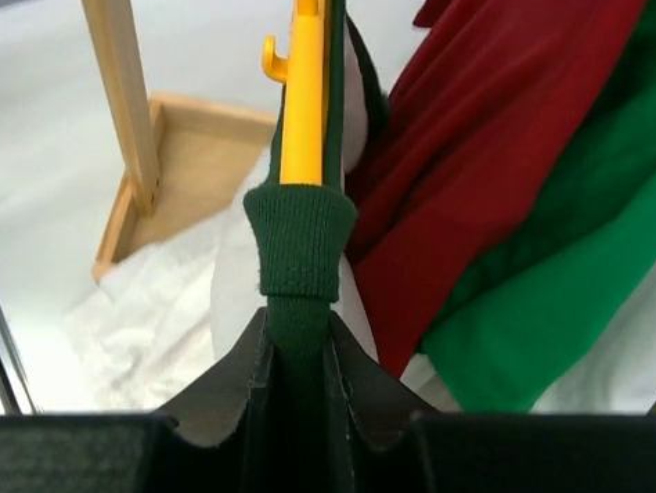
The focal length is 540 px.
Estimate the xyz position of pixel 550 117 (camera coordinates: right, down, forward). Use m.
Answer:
(0.081, -0.047, 0.200)

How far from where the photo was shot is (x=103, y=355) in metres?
0.54

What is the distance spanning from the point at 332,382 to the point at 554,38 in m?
0.18

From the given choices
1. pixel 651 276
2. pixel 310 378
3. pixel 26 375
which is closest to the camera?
pixel 310 378

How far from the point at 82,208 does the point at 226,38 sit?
311mm

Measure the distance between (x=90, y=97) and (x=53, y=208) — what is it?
0.16m

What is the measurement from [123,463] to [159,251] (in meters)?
0.51

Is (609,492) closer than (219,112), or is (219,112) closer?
(609,492)

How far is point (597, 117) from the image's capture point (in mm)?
220

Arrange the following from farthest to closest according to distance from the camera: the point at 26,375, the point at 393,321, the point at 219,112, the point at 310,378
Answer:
1. the point at 219,112
2. the point at 26,375
3. the point at 393,321
4. the point at 310,378

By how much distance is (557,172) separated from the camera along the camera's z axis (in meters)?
0.23

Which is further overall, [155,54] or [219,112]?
[155,54]

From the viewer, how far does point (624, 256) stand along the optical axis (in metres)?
0.21

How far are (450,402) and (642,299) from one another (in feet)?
1.16

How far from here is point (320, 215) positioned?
0.410ft

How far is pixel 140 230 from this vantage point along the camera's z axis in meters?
0.60

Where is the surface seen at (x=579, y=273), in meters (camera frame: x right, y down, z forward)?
(0.103, 0.011, 0.227)

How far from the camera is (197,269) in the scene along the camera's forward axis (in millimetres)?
513

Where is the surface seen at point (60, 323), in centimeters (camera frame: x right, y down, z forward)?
(-28.2, 8.1, 55.6)

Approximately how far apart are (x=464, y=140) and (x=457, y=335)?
9.8 cm

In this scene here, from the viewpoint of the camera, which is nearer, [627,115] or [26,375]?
[627,115]

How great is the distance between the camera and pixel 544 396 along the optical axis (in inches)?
11.54

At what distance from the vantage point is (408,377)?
1.673ft
